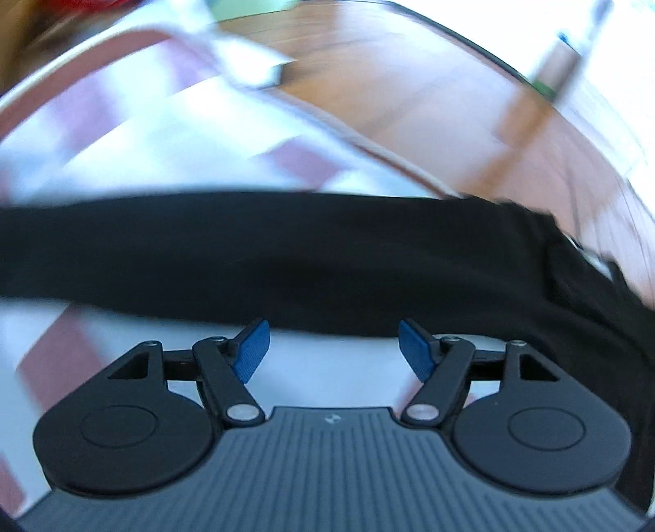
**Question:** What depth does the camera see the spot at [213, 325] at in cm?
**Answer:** 16.1 cm

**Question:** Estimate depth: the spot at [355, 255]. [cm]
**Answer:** 19.9 cm

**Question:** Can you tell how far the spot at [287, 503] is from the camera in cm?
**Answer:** 3.9 cm

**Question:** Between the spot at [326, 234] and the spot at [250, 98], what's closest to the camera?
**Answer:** the spot at [326, 234]

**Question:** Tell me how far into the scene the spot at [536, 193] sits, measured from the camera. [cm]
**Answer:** 34.2 cm

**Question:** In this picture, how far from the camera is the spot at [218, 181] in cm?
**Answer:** 21.0 cm

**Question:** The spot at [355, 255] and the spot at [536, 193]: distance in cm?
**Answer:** 32.0 cm

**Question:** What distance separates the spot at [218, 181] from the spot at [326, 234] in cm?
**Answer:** 9.1 cm

